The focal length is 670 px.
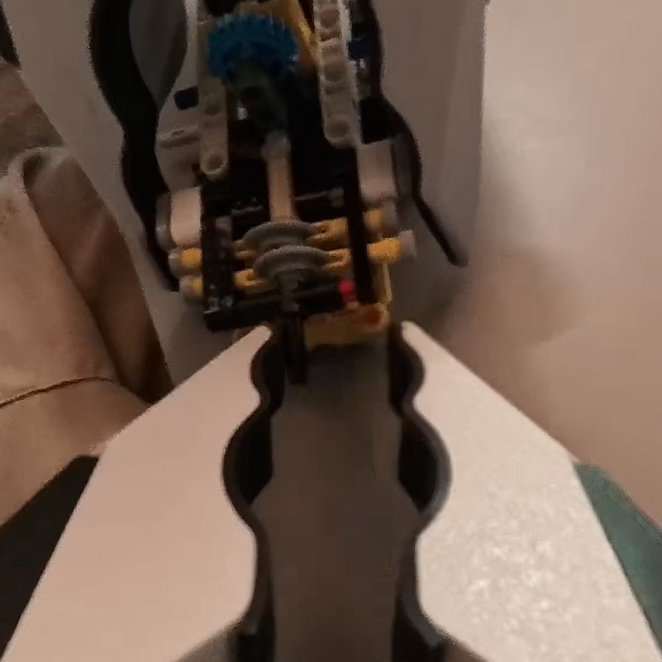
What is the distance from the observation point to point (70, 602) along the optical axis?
0.071 m

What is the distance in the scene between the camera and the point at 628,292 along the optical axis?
0.161 meters

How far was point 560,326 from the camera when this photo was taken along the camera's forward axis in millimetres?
162

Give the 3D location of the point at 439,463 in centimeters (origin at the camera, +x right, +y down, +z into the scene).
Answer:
(1.6, 1.9, 9.3)

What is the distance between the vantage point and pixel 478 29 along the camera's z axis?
13.2cm

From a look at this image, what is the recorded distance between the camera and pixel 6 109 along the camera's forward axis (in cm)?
158.9

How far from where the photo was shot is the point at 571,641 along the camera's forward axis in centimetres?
6.6

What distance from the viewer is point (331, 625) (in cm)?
14.4

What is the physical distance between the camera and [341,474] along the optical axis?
0.527 ft

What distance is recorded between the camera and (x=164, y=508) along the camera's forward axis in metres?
0.083

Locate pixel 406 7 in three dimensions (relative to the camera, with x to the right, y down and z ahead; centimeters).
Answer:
(1.4, -5.9, 12.9)

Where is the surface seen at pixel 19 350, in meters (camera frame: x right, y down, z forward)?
(-0.115, 0.009, 0.249)
